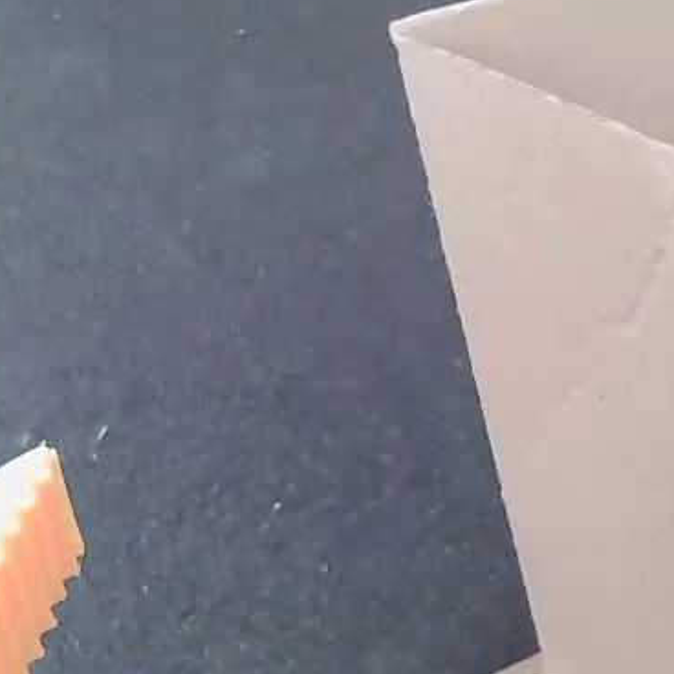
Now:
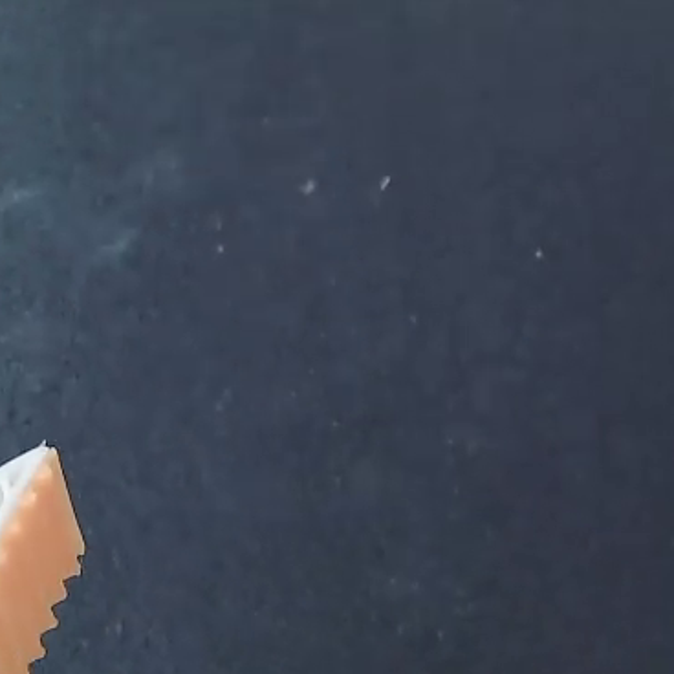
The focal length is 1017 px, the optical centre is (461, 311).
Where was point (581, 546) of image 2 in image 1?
out of view
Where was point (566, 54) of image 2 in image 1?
[306, 258]
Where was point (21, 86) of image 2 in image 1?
out of view
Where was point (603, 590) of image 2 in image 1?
out of view
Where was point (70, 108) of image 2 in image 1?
out of view
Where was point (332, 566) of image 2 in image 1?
out of view
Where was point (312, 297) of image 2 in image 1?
hidden
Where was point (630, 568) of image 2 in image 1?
out of view
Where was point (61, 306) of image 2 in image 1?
out of view
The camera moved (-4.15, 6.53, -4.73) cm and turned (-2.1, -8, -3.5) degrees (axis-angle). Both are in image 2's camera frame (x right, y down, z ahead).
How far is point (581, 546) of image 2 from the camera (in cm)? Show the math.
Match in image 1: out of view, so can't triangulate
Depth by eye ≈ 30.3 cm
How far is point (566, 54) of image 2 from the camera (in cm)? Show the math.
Match in image 1: (306, 258)
Lens distortion: too large to triangulate
Depth by eye ≈ 36.0 cm
